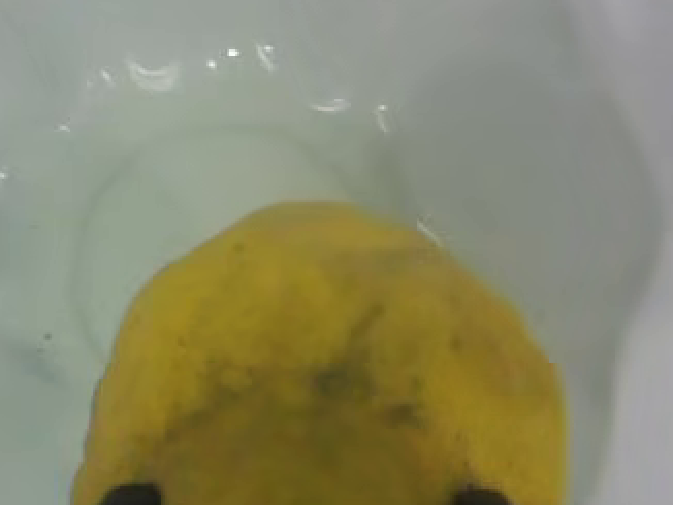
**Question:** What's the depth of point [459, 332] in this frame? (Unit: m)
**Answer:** About 0.127 m.

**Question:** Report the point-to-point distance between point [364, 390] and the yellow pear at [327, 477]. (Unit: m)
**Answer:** approx 0.014 m

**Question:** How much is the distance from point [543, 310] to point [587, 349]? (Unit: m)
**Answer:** About 0.017 m, straight-line.

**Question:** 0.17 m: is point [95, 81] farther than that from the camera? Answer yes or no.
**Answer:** yes

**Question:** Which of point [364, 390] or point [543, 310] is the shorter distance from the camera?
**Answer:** The closer one is point [364, 390].

